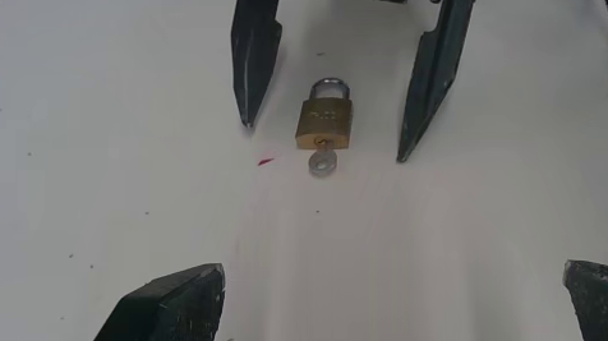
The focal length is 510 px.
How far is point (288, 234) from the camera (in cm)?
19.6
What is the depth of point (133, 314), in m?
0.07
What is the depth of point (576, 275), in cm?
10.0
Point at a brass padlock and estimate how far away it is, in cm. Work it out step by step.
Pixel: (325, 118)
Edges: (300, 114), (351, 114)
Size in pixels = 351 - 300 = 51 px
Actual size: about 2.2 cm
Depth = focal length * actual size / size in pixels = 510 * 2.2 / 51 = 22.0 cm
